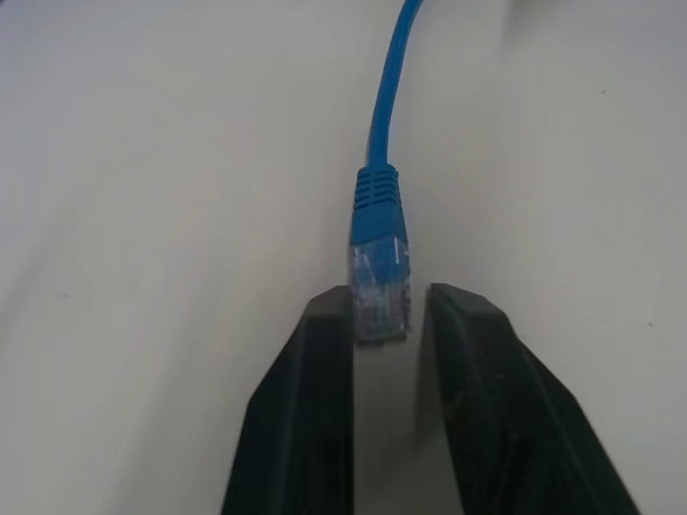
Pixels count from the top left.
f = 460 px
### Find the distance between the spot at column 458, row 325 and the camera. [cm] A rough figure will do. Spell it out.
eight centimetres

### From where this photo was taken, how far away is the spot at column 590, row 448? [cm] A rough figure will do. Spell it out.
six centimetres

### I need to know: is the spot at column 448, row 268 nearer the camera than the spot at column 459, row 404 is? True or false?
false

